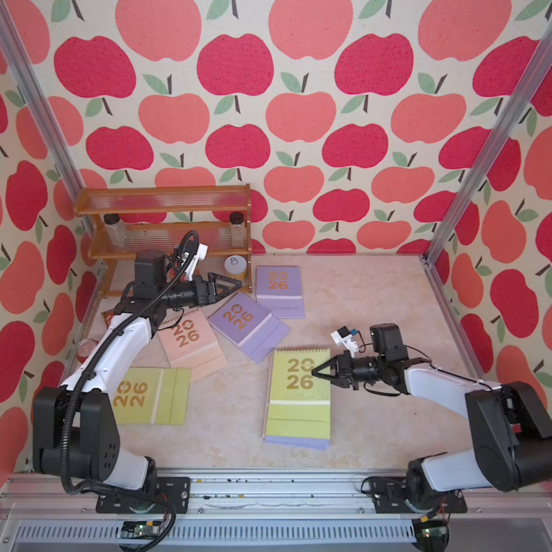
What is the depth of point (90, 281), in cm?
117.0
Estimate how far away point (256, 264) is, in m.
1.196
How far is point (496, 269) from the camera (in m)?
0.946
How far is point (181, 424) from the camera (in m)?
0.855
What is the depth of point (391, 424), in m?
0.856
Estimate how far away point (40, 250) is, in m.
0.881
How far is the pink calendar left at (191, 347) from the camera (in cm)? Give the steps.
Physical size ≈ 15.0 cm
Edges: (167, 359), (215, 335)
Size in pixels = √((215 − 167)² + (359 − 335)²) = 54 px
Focal length ≈ 340 px
Distance from the camera = focal length × physical size ÷ size in pixels = 340 × 15.0 ÷ 54 = 94.4 cm
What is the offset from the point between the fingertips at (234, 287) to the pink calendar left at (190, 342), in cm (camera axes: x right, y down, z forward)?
-13.9, 16.2, 21.2
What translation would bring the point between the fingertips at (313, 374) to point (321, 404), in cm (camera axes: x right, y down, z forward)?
0.8, 5.3, -5.9
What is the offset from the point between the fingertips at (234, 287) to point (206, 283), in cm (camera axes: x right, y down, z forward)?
-5.3, -0.8, -8.1
